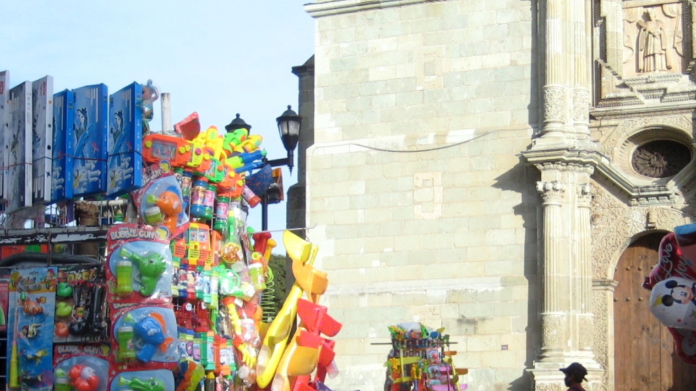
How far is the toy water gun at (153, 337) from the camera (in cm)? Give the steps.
Endpoints: (145, 316), (164, 353)
True span ≈ 16.3 cm
Span in pixels = √((164 - 145)² + (353 - 316)²) = 42 px
Focal length ≈ 1080 px
Depth = focal length × true span / span in pixels = 1080 × 16.3 / 42 = 419.1 cm
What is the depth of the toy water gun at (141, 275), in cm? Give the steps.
Endpoints: (115, 270), (166, 270)
True span ≈ 19.8 cm
Span in pixels = 166 - 115 = 51 px
Depth = focal length × true span / span in pixels = 1080 × 19.8 / 51 = 419.3 cm
